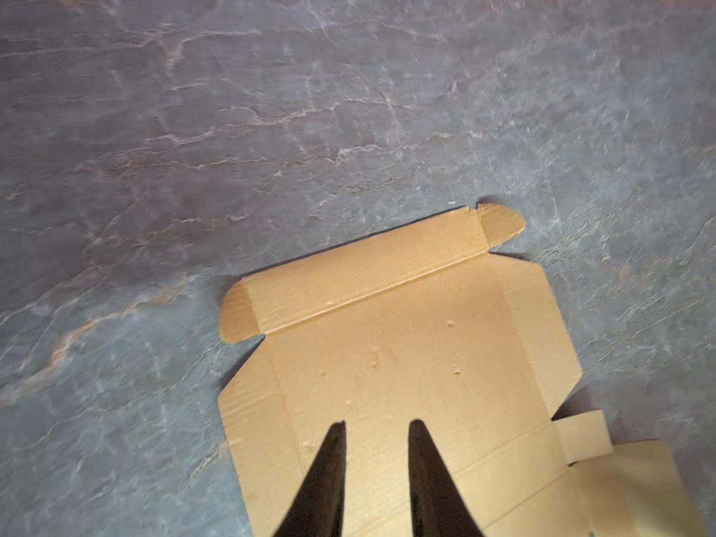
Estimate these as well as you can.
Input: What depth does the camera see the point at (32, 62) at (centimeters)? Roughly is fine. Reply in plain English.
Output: The point at (32, 62) sits 22 cm from the camera.
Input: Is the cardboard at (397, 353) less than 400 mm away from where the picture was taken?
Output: Yes
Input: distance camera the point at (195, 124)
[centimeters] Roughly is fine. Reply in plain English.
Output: The point at (195, 124) lies at roughly 23 cm from the camera.
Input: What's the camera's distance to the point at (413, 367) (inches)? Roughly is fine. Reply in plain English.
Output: Relative to the camera, the point at (413, 367) sits at a depth of 9 in.
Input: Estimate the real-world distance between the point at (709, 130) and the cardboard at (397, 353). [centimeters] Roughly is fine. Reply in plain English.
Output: Straight-line distance, the point at (709, 130) to the cardboard at (397, 353): 45 cm.
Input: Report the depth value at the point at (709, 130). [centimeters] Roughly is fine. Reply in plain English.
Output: Measured from the camera, the point at (709, 130) is 33 cm away.
